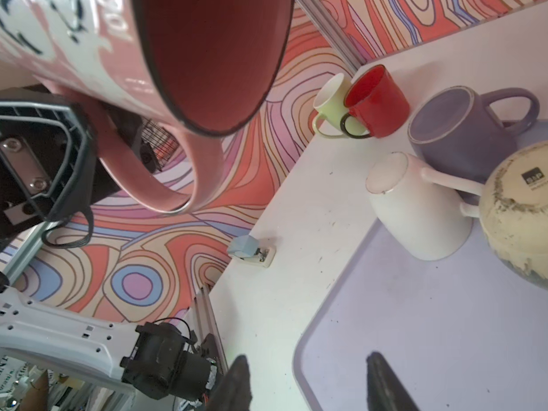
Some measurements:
how far away is the spot at pixel (456, 54) from the camera in this shot

483 mm.

how far away is the spot at pixel (523, 157) from the camera in this shot

198 mm.

how far away is the spot at pixel (390, 341) from the camera in this shot

306 mm.

how far away is the spot at pixel (331, 362) from the camera in this shot

353 mm.

